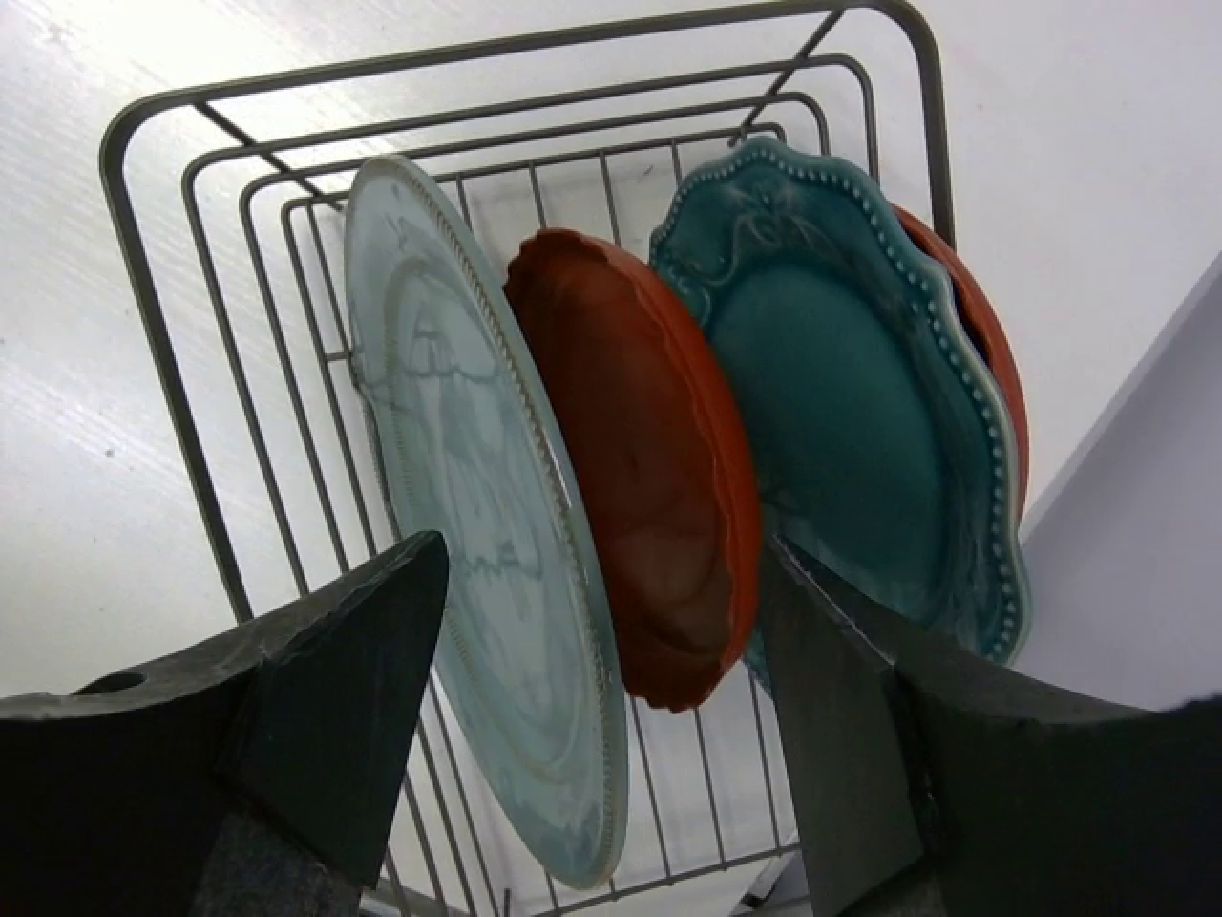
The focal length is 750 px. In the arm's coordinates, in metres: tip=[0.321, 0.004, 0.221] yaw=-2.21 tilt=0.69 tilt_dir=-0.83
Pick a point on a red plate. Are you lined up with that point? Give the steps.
Red plate: pixel (646, 411)
Going straight down, the gripper lands at: (598, 549)
Error right in the image ≈ 0.029 m
Error up in the image ≈ 0.011 m
Image right, in the arm's axes = (cos(yaw), sin(yaw)) = (cos(-2.21), sin(-2.21)) = (-0.597, -0.803)
Image up, in the arm's axes = (-sin(yaw), cos(yaw)) = (0.803, -0.597)
Move = error right × image right + error up × image up = 0.029 × (-0.597, -0.803) + 0.011 × (0.803, -0.597) = (-0.008, -0.030) m
Goal = tip + move = (0.321, 0.004) + (-0.008, -0.030) = (0.313, -0.026) m
Length of the move = √((-0.008)² + (-0.030)²) = 0.031 m
Lined up (within 0.02 m)? 0.031 ≥ 0.02, so no
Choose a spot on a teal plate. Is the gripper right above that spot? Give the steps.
Teal plate: pixel (881, 434)
Going straight down, the gripper lands at: (598, 549)
Error right in the image ≈ 0.095 m
Error up in the image ≈ 0.010 m
Image right, in the arm's axes = (cos(yaw), sin(yaw)) = (cos(-2.21), sin(-2.21)) = (-0.597, -0.803)
Image up, in the arm's axes = (-sin(yaw), cos(yaw)) = (0.803, -0.597)
Move = error right × image right + error up × image up = 0.095 × (-0.597, -0.803) + 0.010 × (0.803, -0.597) = (-0.049, -0.082) m
Goal = tip + move = (0.321, 0.004) + (-0.049, -0.082) = (0.272, -0.078) m
Length of the move = √((-0.049)² + (-0.082)²) = 0.096 m
Lined up (within 0.02 m)? 0.096 ≥ 0.02, so no
